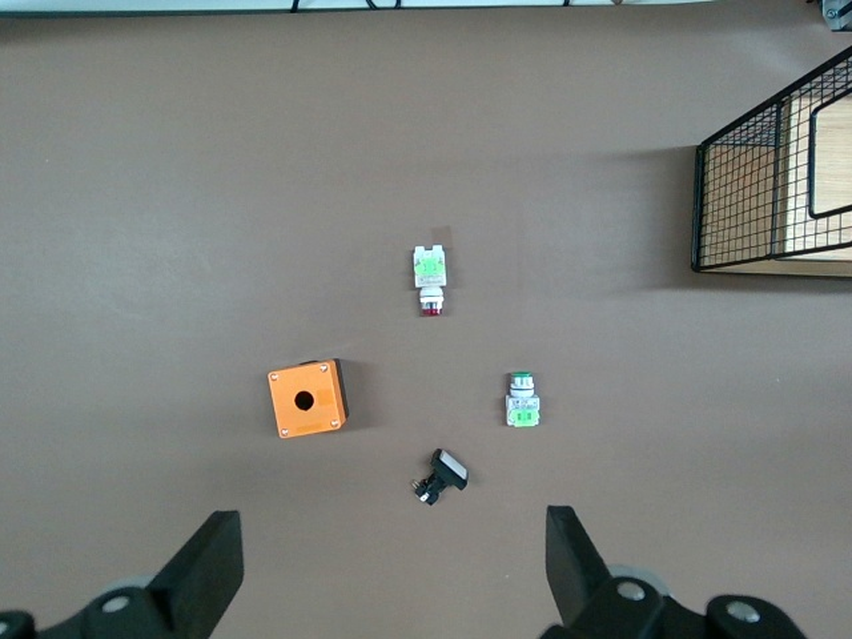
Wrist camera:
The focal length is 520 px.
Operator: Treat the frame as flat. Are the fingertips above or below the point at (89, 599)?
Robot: Above
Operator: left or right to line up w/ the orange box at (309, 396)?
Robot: Left
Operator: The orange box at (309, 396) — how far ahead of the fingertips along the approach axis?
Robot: Around 41.8 cm
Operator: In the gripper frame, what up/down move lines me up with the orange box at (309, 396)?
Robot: 5.5 cm down
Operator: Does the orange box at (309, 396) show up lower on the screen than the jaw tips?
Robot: No
